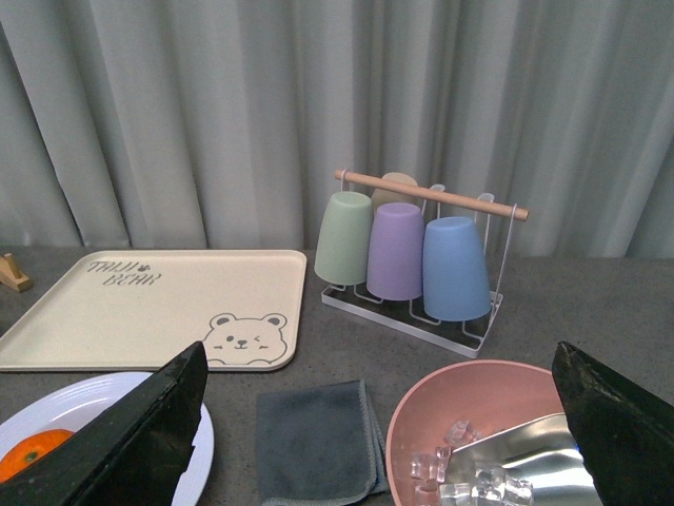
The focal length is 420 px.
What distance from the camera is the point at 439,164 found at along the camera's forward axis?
71.1cm

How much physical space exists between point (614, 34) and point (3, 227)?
1045mm

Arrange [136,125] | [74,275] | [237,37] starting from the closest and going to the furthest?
[237,37]
[136,125]
[74,275]

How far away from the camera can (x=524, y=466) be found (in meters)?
0.32

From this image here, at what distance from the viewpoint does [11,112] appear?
634 mm

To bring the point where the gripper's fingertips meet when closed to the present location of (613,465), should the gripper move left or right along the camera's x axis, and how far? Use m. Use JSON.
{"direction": "right", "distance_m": 0.046}

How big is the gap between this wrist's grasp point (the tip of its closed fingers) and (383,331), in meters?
0.46

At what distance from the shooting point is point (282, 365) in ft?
1.63

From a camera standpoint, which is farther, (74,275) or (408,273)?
(74,275)

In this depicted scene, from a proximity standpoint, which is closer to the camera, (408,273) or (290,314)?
(408,273)

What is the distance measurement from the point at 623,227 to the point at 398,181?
437mm

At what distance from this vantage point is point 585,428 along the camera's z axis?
8.8 centimetres

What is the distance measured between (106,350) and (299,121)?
1.413 ft

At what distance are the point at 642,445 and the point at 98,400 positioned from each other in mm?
485

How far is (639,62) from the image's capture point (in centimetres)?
60.2

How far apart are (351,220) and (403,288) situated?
105 mm

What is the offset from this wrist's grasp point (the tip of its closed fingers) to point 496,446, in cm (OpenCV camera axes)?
(12.0, 12.8, 23.3)

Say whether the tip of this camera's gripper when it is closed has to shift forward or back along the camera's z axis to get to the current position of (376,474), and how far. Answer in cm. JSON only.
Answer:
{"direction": "forward", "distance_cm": 27.2}

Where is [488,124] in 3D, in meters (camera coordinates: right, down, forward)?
(0.230, -0.204, 0.639)

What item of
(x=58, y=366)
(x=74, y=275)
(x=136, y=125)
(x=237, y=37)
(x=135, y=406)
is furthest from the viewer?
(x=74, y=275)

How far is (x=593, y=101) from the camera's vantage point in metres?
0.61

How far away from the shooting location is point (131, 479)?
6.9 cm

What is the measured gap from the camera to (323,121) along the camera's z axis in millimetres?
658

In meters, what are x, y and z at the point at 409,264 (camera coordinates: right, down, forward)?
(0.085, 0.007, 0.499)

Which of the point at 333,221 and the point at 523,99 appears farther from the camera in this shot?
the point at 523,99

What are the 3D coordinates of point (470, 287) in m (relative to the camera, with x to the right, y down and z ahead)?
(0.147, 0.032, 0.465)
